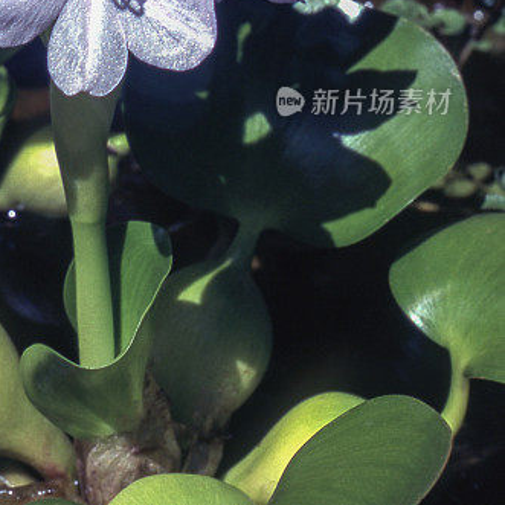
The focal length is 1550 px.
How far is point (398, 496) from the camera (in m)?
0.277
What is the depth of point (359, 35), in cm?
38.8
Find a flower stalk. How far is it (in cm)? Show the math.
Position in the image: (87, 212)
Opposite edges: (81, 93), (96, 365)
Size in pixels = √((96 - 81)² + (365 - 93)²) = 272 px
Real size ≈ 5.6 cm
Distance = focal length × real size / size in pixels = 1550 × 5.6 / 272 = 31.9 cm
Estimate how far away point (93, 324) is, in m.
0.329
